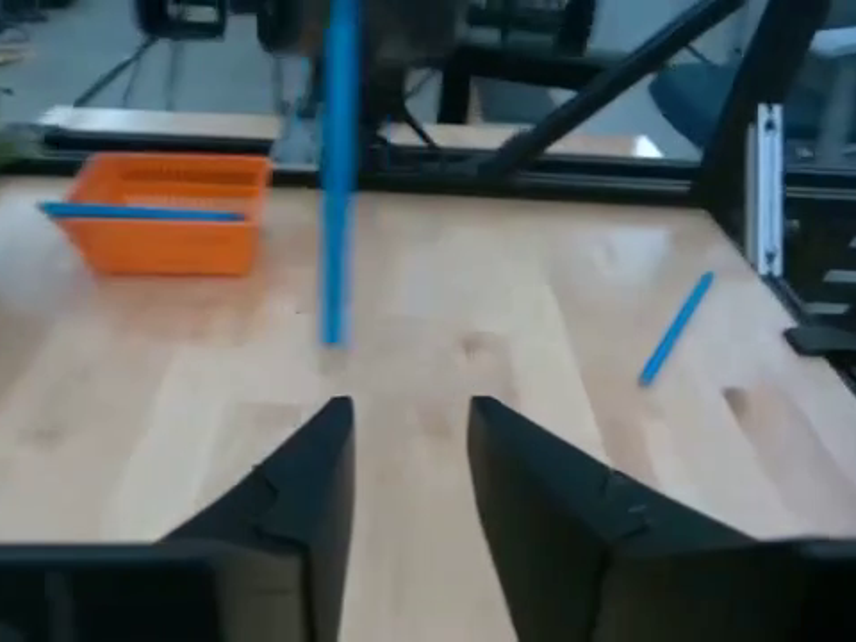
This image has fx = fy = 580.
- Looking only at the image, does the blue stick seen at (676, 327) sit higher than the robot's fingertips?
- Yes.
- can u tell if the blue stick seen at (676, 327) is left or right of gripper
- Right, I think.
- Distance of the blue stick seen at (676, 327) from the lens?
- Estimated at 0.435 meters.
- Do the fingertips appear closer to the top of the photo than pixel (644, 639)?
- Yes.
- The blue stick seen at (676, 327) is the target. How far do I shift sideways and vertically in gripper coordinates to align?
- It's 0.226 meters to the right and 0.094 meters down.
